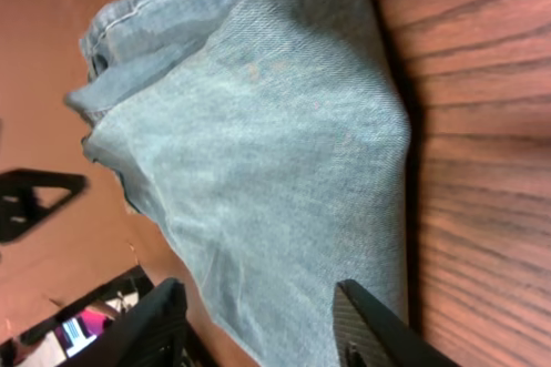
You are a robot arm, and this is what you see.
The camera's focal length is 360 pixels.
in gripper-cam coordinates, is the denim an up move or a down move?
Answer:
Up
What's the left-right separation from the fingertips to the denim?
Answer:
0.4 in left
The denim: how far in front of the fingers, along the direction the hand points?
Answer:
3.9 in
